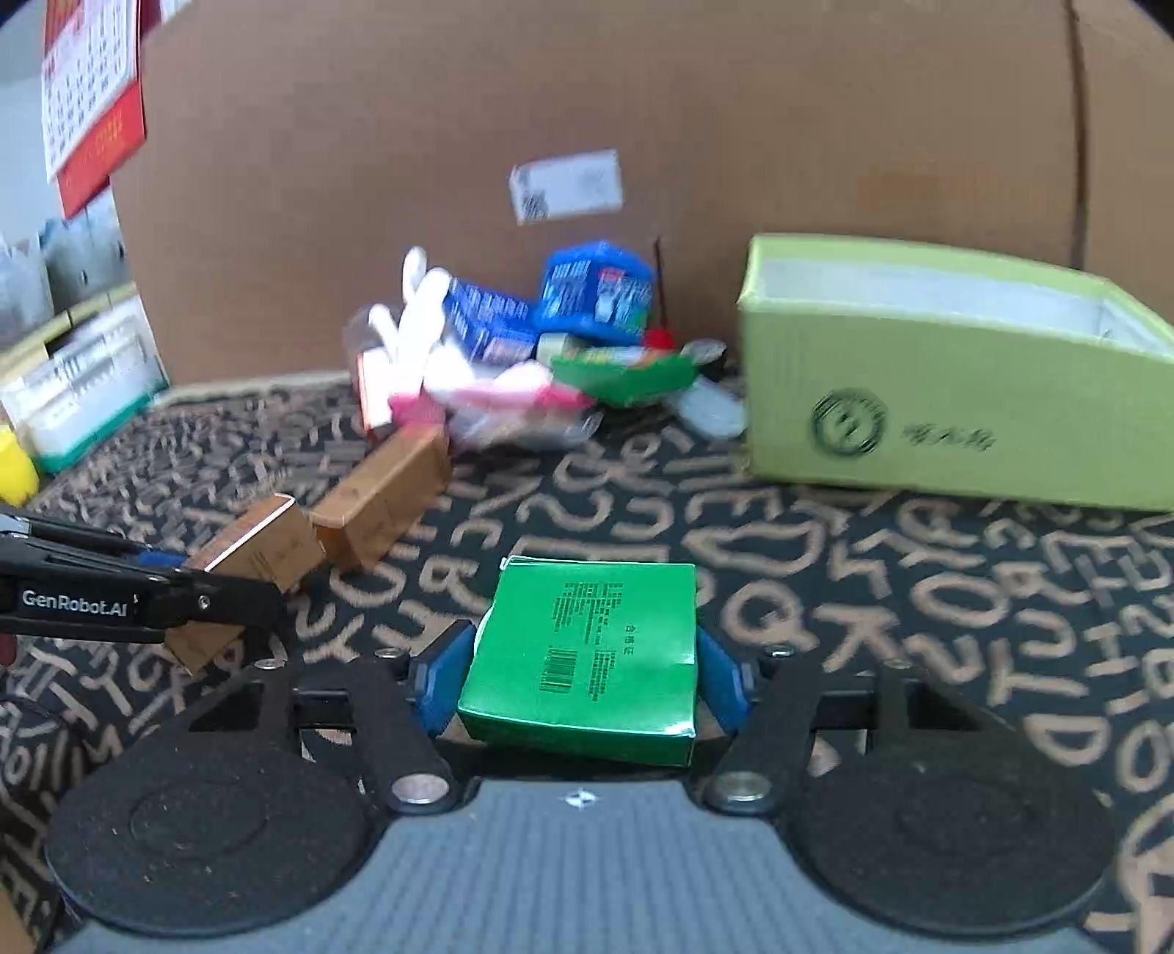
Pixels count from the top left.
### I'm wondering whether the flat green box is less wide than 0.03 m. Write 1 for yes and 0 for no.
0

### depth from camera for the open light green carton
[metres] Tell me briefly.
Close to 0.198 m.

